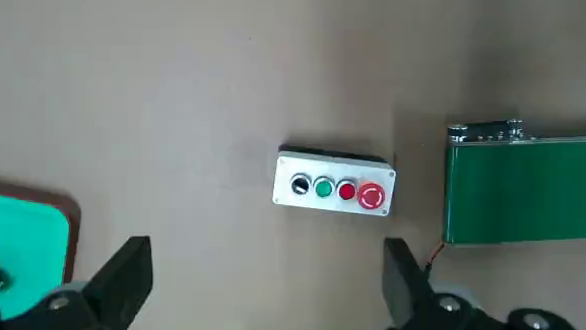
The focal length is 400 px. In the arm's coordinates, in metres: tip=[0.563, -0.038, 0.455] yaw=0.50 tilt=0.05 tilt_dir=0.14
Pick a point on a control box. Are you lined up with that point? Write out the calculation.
Control box: at (334, 185)
Spot straight below the gripper: (276, 106)
Gap right in the image ~ 0.080 m
Gap up in the image ~ -0.104 m
Image right, in the arm's axes = (cos(yaw), sin(yaw)) = (cos(0.50), sin(0.50)) = (0.878, 0.479)
Image up, in the arm's axes = (-sin(yaw), cos(yaw)) = (-0.479, 0.878)
Move = gap right * image right + gap up * image up = 0.080 * (0.878, 0.479) + (-0.104) * (-0.479, 0.878) = (0.120, -0.053) m
New position = tip + move = (0.563, -0.038) + (0.120, -0.053) = (0.683, -0.091) m
Length of the move = sqrt(0.120**2 + (-0.053)**2) = 0.131 m
Lined up (within 0.02 m)? 0.131 >= 0.02, so no
